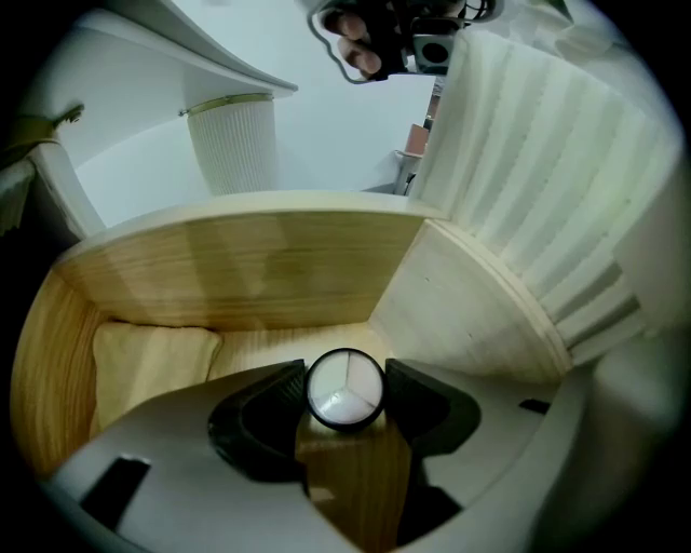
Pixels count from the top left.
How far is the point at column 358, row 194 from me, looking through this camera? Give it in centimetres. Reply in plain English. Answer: Measured from the camera, the point at column 358, row 194 is 6.0 centimetres away.
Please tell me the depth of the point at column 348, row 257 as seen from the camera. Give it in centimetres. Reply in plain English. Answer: The camera sees the point at column 348, row 257 at a depth of 7.1 centimetres.
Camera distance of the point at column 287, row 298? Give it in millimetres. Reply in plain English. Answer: The point at column 287, row 298 appears at a camera distance of 86 millimetres.
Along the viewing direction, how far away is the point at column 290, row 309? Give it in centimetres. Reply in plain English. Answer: From the lens, the point at column 290, row 309 is about 9.4 centimetres away.
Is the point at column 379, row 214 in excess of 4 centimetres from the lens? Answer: yes
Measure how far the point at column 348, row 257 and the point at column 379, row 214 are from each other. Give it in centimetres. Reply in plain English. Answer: As the crow flies, the point at column 348, row 257 to the point at column 379, row 214 is 2.3 centimetres.
